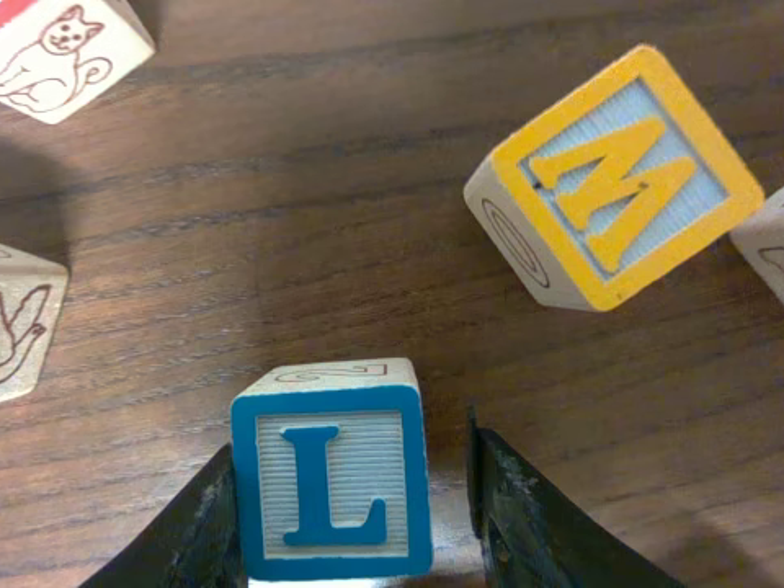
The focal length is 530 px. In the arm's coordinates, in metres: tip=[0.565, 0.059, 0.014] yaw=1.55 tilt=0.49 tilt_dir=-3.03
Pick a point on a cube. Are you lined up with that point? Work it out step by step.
Cube: at (327, 418)
Going straight down, the gripper lands at: (344, 485)
Offset right in the image: about -0.001 m
Offset up in the image: about 0.014 m
Image right, in the arm's axes = (cos(yaw), sin(yaw)) = (cos(1.55), sin(1.55)) = (0.021, 1.000)
Image up, in the arm's axes = (-sin(yaw), cos(yaw)) = (-1.000, 0.021)
Move = offset right * image right + offset up * image up = -0.001 * (0.021, 1.000) + 0.014 * (-1.000, 0.021) = (-0.014, -0.001) m
Target = tip + move = (0.565, 0.059) + (-0.014, -0.001) = (0.551, 0.058) m
Length of the move = sqrt((-0.014)^2 + (-0.001)^2) = 0.014 m
Lined up (within 0.02 m)? 0.014 < 0.02, so yes
